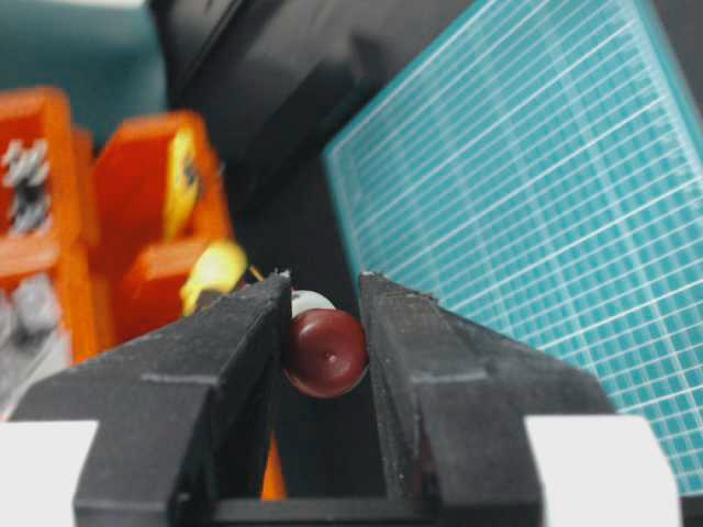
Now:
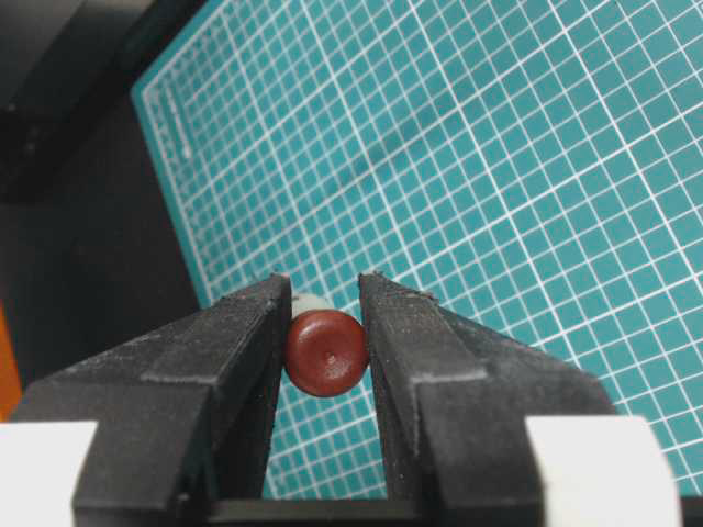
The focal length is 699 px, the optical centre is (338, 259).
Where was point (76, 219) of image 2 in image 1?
[280, 235]
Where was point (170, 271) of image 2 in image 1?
[342, 276]
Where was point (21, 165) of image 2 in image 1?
[245, 195]
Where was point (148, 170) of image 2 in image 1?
[332, 206]
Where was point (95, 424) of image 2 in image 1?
on the gripper
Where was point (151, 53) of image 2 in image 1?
[338, 125]
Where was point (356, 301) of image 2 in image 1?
[460, 304]
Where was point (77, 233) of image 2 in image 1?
[280, 245]
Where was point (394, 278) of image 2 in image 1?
[485, 291]
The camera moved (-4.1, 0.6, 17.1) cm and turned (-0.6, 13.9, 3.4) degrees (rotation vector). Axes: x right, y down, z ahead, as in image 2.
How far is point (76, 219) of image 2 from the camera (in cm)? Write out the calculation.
In image 1: (280, 235)
Lens distortion: small
With the camera's turn undone = (280, 235) rotated by (0.6, -13.9, -3.4) degrees = (101, 235)
Parallax in x = 101 - 76 = 25 px
Pixels from centre = 101 - 338 = -237 px
Depth = (focal length · move right - pixels from centre · move ahead) / parallax = (699 · (-4.1) - (-237) · 17.1) / 25 = (-2865.9 - (-4052.7)) / 25 = 1186.8 / 25 = 47.5 cm
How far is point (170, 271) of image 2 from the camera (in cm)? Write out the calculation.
In image 1: (342, 276)
Lens distortion: small
With the camera's turn undone = (342, 276) rotated by (0.6, -13.9, -3.4) degrees = (170, 274)
Parallax in y = 274 - 271 = 3 px, too small to triangulate
Depth by eye ≈ 41.0 cm
